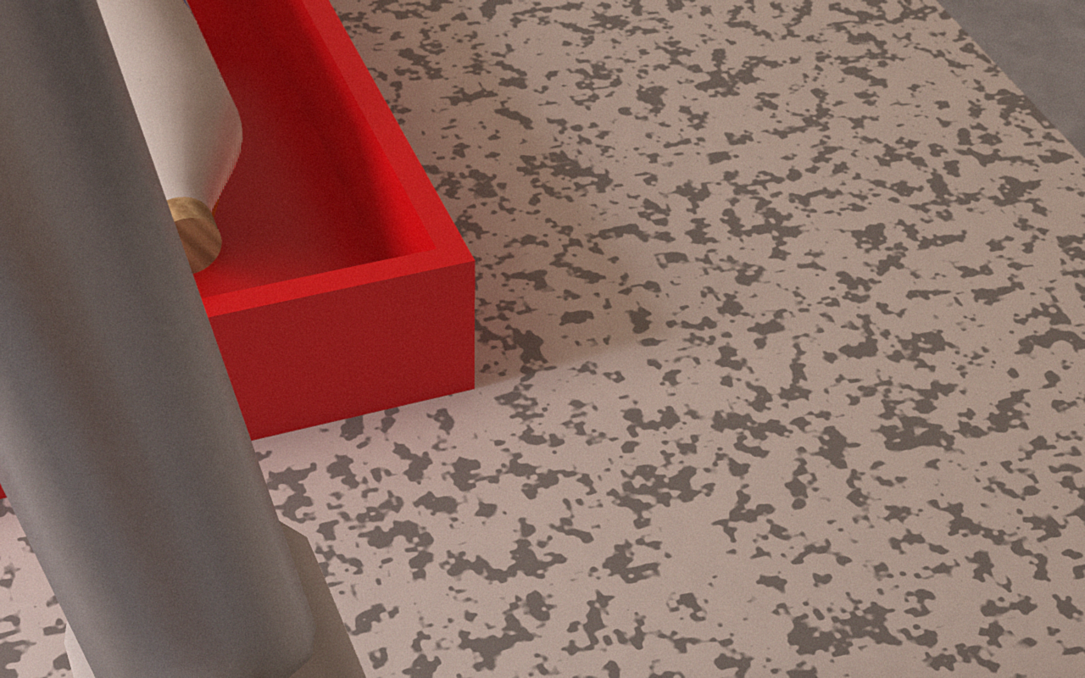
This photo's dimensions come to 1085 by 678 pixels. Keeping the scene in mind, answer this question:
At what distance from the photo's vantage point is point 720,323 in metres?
0.964

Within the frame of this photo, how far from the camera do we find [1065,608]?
83.1cm

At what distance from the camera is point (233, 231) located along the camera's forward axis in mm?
1004

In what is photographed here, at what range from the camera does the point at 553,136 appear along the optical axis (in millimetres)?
1079

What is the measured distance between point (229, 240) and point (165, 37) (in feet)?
0.405

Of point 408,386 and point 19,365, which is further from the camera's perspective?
point 408,386

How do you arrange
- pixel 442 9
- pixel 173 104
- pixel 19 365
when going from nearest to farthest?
1. pixel 19 365
2. pixel 173 104
3. pixel 442 9

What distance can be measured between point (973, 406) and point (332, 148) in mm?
351

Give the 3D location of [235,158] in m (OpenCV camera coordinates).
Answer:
(-0.141, -0.083, 0.926)

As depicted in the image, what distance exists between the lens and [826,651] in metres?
0.810

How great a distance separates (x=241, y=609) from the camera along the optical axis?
571 millimetres

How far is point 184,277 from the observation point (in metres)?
0.514

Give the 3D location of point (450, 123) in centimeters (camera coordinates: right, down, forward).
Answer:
(-4.9, -11.6, 108.6)

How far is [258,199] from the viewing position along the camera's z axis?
102.5 cm

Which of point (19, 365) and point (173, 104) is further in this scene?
point (173, 104)

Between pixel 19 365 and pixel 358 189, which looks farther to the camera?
pixel 358 189

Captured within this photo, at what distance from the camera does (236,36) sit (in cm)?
114.1

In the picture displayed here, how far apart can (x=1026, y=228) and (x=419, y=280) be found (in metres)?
0.339

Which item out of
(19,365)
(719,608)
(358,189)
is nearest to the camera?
(19,365)

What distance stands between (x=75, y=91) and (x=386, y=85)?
0.665m

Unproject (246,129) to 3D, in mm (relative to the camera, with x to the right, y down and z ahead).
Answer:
(-157, -111, 1071)

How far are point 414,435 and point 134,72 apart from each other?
201 mm

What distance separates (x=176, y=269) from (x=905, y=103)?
680 millimetres
